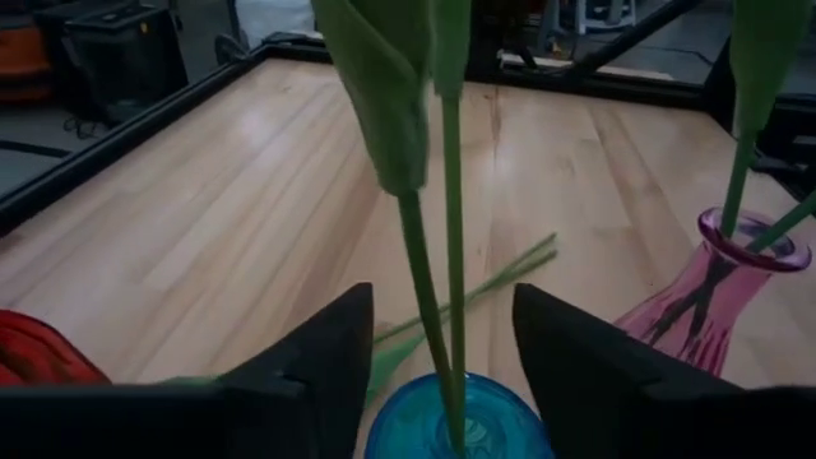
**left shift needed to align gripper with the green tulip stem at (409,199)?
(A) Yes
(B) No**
(A) Yes

